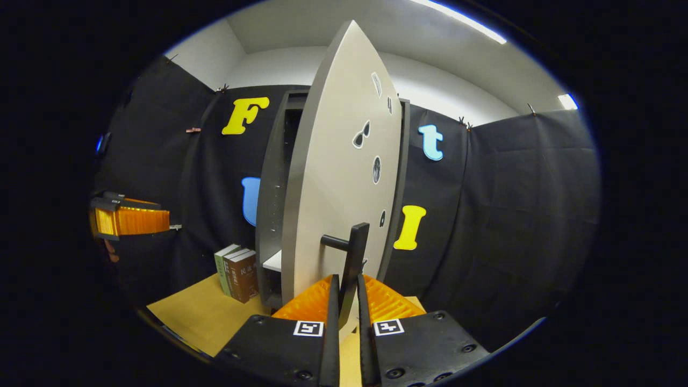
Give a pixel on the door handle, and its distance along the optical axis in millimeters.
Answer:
(355, 252), 128 millimeters

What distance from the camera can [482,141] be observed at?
85.7 centimetres

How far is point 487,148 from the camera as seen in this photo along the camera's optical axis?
2.680 feet

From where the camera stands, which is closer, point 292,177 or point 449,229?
point 292,177

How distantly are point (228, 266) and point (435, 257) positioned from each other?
47.56 inches

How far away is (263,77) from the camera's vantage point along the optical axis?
0.81 m

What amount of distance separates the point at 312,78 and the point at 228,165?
810 mm

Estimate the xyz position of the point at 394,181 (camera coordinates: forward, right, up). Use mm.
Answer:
(421, 126, 46)

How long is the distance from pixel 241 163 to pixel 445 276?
1511 millimetres

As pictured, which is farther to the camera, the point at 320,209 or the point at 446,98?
the point at 446,98

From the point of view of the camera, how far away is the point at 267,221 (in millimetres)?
510

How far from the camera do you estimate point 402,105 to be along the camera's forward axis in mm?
449

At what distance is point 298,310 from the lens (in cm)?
8.0

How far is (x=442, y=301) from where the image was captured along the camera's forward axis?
0.86 metres

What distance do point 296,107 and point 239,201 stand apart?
0.62m

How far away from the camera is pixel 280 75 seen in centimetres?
82.8

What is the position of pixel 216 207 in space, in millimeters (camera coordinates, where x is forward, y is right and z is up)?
(771, -718, -66)
